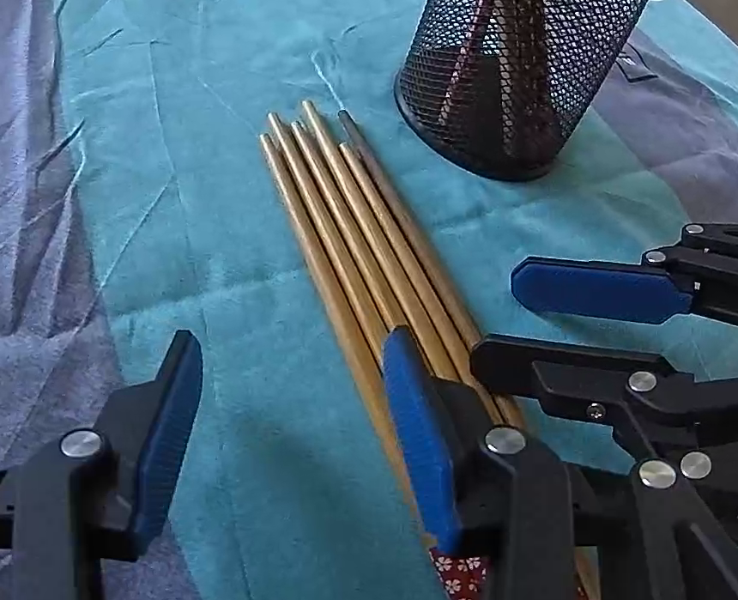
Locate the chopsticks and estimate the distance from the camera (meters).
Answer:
(354, 236), 0.167 meters

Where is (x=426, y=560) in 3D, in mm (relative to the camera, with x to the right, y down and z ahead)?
(17, 68, 126)

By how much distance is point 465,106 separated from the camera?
0.619 ft

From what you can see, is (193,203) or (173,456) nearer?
(173,456)

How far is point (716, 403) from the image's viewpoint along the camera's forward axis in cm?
9.7

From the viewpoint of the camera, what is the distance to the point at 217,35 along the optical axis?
208 mm

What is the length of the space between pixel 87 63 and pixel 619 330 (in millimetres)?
235

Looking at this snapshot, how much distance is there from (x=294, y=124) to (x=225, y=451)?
12.2 centimetres

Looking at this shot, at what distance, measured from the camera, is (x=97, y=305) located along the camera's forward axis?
0.135 m

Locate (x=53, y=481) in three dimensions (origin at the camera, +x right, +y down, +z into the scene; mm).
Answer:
(-45, 30, 66)

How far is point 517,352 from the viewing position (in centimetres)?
13.9

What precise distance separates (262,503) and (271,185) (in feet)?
0.341

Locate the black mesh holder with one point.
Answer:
(527, 49)

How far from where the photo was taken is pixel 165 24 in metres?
0.203

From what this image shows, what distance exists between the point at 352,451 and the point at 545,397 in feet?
0.168

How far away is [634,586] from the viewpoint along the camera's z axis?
6.1 cm

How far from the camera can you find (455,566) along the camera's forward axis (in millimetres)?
122

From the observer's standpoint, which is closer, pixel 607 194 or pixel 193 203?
pixel 193 203

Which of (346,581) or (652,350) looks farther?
(652,350)
